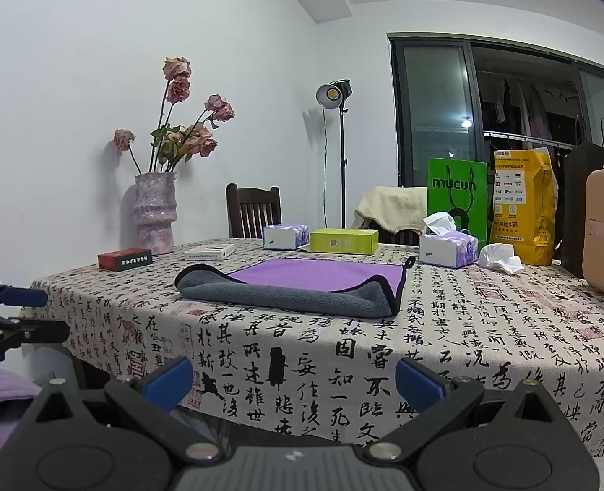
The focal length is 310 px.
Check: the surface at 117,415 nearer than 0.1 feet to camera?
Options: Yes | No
No
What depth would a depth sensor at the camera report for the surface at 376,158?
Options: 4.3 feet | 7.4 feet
7.4 feet
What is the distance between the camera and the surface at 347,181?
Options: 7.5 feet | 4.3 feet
7.5 feet
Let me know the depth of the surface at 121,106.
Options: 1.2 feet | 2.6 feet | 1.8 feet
2.6 feet
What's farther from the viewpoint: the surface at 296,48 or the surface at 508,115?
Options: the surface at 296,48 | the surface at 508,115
the surface at 508,115
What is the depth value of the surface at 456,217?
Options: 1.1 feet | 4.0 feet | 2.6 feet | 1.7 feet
2.6 feet
